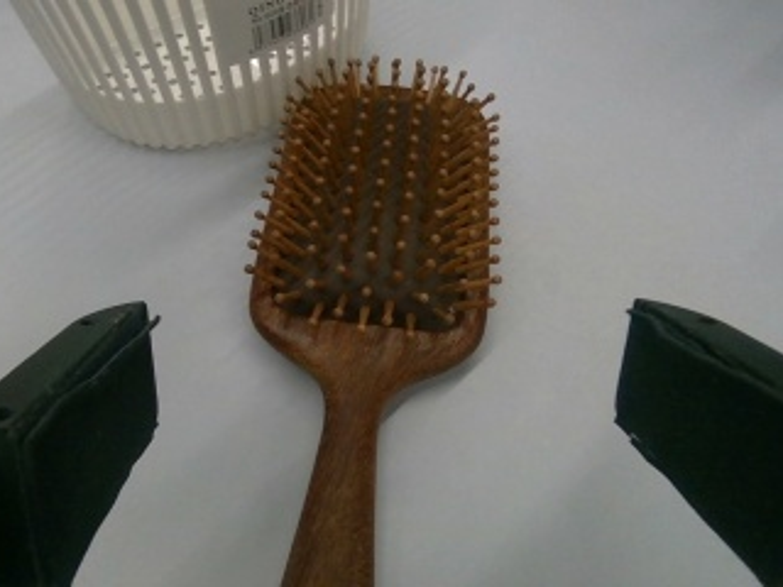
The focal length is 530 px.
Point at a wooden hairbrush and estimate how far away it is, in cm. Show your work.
Location: (373, 280)
Edges: (255, 322), (483, 322)
Size in the image = 483 - 255 = 228 px
Physical size ~ 7.6 cm
Depth = focal length * physical size / size in the image = 530 * 7.6 / 228 = 17.7 cm
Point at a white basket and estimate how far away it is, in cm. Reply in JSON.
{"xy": [177, 69], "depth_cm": 19.6}
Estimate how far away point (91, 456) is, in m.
0.07
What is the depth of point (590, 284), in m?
0.20
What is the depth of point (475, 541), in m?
0.16
